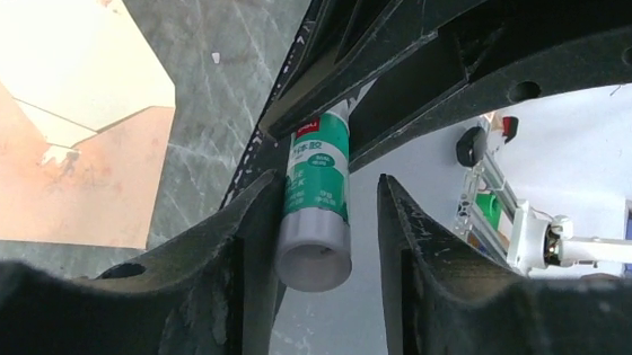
How far in the gripper's pointing direction does the envelope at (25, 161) lie beyond the fingertips?
=> 9.2 cm
distance from fingertips to the small white cap?
=> 3.3 cm
Looking at the gripper, is the envelope off to its left or its right?
=> left
